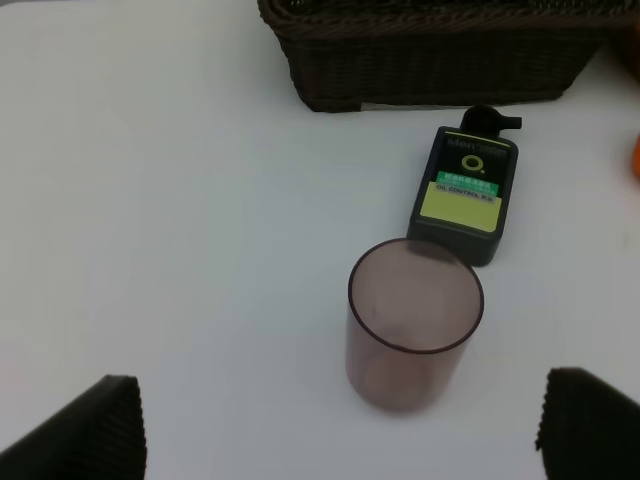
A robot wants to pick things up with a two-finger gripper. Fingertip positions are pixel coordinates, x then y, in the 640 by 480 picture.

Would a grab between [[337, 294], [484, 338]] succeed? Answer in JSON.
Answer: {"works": true}

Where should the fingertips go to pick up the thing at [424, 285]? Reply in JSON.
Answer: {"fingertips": [[329, 294], [492, 341]]}

